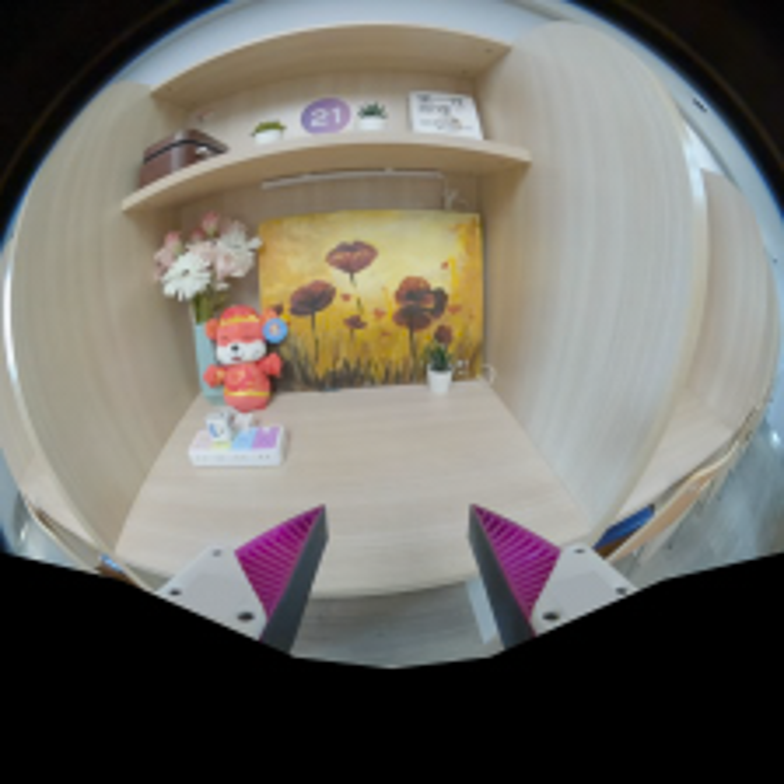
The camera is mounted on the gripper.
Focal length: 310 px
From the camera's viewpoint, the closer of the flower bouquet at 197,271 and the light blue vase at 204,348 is the flower bouquet.
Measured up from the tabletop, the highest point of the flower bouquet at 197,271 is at 16 in.
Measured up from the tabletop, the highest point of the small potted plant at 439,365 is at 5 in.
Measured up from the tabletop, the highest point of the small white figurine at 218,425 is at 3 in.
